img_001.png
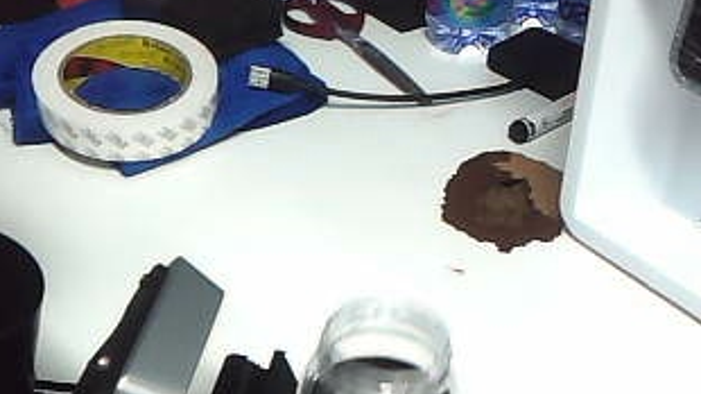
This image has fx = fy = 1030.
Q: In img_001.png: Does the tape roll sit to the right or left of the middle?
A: left
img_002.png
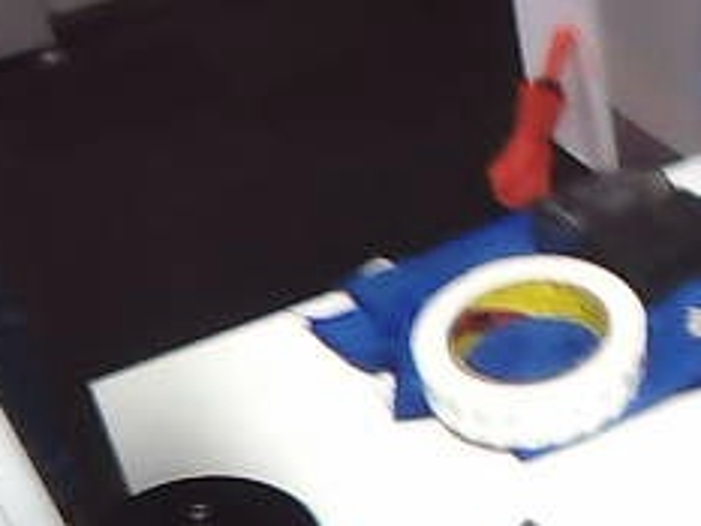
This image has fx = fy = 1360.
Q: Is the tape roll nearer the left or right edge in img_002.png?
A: right
